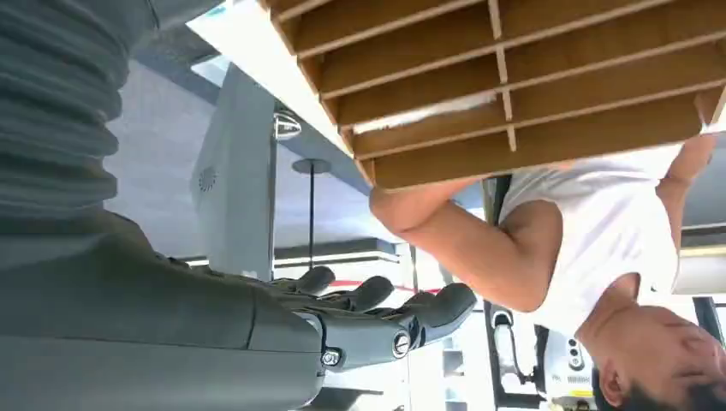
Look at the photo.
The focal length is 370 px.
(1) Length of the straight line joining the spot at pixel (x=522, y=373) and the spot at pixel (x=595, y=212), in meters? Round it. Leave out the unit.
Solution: 1.40
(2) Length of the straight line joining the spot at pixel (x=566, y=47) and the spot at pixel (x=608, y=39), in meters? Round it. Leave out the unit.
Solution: 0.02
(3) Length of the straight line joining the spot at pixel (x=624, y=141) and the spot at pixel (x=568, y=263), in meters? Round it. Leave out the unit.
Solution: 0.51
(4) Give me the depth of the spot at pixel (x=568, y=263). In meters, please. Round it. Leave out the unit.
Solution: 0.66
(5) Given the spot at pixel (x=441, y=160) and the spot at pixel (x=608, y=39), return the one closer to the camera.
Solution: spot at pixel (x=608, y=39)
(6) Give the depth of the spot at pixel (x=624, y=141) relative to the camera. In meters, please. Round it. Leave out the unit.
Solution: 0.21
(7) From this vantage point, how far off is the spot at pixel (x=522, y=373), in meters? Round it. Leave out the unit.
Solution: 1.76
